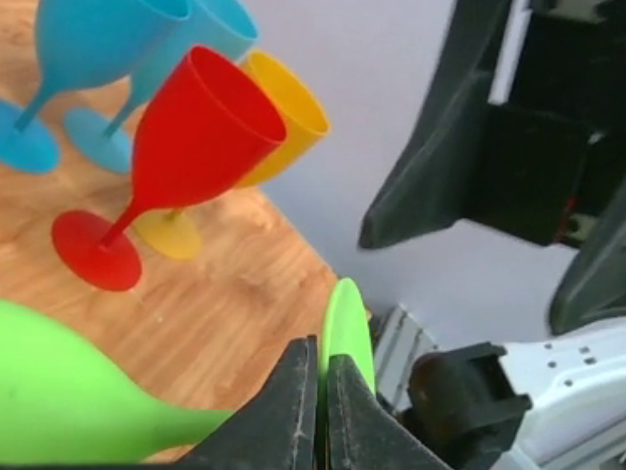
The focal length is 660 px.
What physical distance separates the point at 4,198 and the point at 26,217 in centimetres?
1.9

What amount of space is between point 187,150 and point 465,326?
0.522 metres

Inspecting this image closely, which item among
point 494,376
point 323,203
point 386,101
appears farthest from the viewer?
point 323,203

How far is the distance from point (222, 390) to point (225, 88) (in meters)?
0.221

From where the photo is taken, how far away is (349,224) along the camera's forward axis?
82.7cm

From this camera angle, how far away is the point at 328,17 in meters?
0.763

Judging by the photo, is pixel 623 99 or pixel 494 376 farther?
pixel 494 376

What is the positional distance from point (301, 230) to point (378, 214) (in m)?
0.633

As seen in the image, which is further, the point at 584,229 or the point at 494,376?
the point at 494,376

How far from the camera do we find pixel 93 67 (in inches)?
17.65

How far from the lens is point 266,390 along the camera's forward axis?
11.1 centimetres

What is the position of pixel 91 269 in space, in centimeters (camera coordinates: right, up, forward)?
(-15.9, -2.5, 47.2)

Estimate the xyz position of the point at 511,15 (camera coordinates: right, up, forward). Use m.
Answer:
(0.073, 0.081, 0.246)

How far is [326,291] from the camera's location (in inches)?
28.35

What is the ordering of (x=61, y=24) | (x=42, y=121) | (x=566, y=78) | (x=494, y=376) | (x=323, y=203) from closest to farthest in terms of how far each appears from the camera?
1. (x=566, y=78)
2. (x=61, y=24)
3. (x=494, y=376)
4. (x=42, y=121)
5. (x=323, y=203)

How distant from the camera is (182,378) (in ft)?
1.536

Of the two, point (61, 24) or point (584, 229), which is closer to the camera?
point (584, 229)

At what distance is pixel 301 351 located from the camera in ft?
0.446

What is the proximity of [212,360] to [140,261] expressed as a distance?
98 millimetres

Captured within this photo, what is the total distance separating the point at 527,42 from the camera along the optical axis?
25.9 cm

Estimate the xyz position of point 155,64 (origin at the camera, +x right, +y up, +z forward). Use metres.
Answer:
(-0.122, 0.131, 0.521)

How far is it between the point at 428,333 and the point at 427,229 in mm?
619

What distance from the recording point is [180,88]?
1.327 feet
